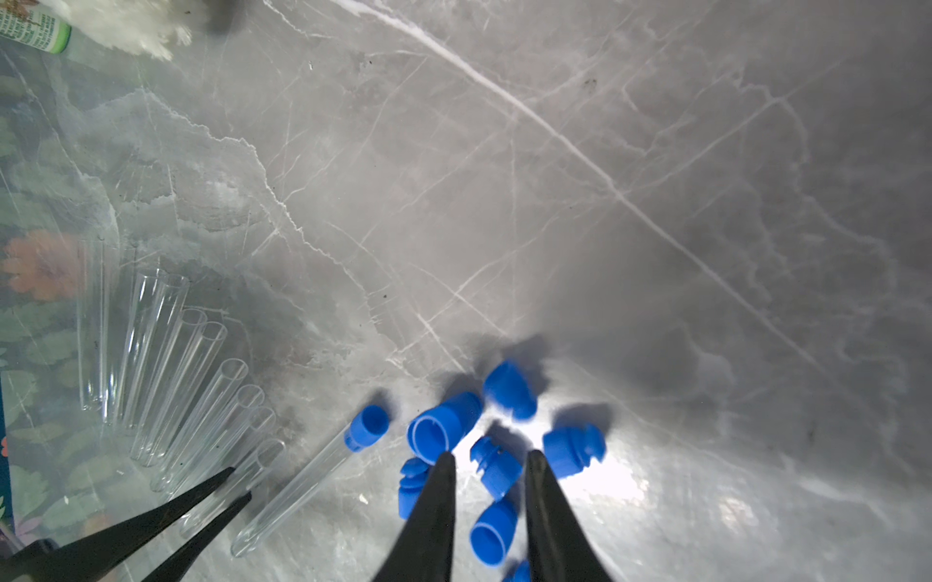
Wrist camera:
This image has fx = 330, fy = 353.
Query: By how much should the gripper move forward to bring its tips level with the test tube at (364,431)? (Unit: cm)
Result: That'd be 4.6 cm.
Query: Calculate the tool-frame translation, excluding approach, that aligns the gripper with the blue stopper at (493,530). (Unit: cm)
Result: It's 0.4 cm right and 4.9 cm down.
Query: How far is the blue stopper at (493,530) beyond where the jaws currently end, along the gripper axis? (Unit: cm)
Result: 1.1 cm ahead.
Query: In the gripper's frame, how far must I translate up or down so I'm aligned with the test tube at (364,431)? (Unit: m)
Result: Move the gripper 0.039 m down.
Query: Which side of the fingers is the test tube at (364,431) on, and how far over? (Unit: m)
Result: Estimate: 0.056 m left.
